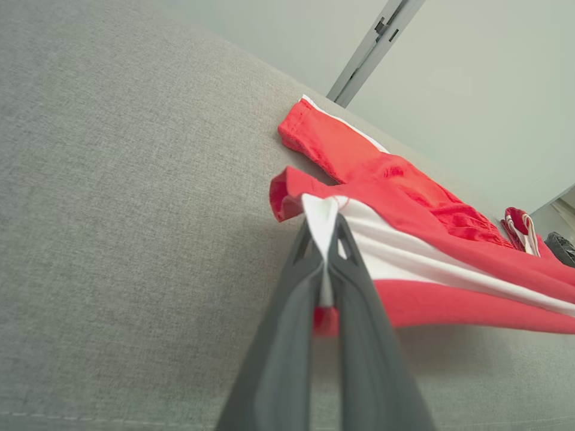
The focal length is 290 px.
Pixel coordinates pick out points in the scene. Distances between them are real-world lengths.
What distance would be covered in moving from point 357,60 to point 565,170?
956 mm

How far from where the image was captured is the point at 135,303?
0.165m

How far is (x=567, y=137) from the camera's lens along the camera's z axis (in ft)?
3.016

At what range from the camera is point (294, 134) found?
0.299 m

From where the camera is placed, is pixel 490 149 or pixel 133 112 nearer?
pixel 133 112

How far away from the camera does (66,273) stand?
157mm

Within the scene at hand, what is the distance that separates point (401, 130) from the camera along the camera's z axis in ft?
3.081

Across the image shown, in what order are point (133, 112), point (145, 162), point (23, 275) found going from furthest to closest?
point (133, 112) > point (145, 162) > point (23, 275)

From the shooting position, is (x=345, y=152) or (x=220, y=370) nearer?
(x=220, y=370)

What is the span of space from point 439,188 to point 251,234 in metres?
0.290

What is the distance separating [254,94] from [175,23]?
0.147 metres

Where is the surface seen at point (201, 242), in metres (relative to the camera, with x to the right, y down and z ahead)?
(-0.056, 0.018, 0.199)

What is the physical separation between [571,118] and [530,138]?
0.443ft

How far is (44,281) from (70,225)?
3.2 centimetres

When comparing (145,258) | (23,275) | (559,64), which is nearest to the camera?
(23,275)

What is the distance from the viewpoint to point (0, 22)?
0.227m

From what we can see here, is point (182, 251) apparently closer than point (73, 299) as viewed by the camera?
No

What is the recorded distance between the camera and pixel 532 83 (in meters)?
0.804

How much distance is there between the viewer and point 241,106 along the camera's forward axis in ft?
1.013

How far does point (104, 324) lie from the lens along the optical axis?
0.507 feet

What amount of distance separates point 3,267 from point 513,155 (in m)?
1.308

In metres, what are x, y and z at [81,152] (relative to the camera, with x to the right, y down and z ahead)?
(-0.131, -0.040, 0.193)

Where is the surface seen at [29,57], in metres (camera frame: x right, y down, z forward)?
(-0.190, -0.117, 0.218)
